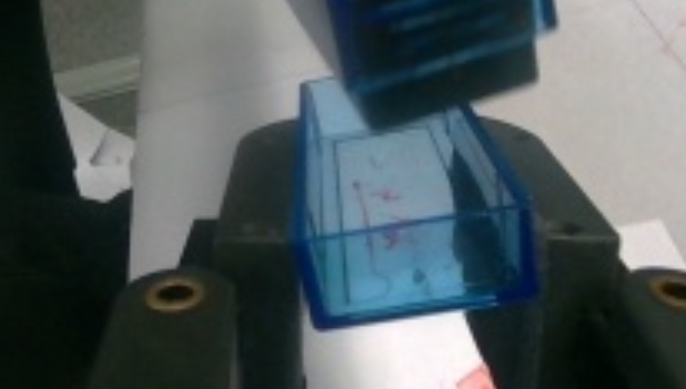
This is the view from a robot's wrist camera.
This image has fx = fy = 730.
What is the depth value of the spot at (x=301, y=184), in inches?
It's roughly 3.5 in from the lens.
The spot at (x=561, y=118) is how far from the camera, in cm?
I'd estimate 24.5 cm.
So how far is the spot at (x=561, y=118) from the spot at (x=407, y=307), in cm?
That's roughly 18.5 cm.
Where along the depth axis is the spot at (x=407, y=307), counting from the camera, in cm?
Looks like 7.7 cm.
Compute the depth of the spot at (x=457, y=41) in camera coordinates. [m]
Maybe 0.073 m.
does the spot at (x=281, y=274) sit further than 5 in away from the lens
No
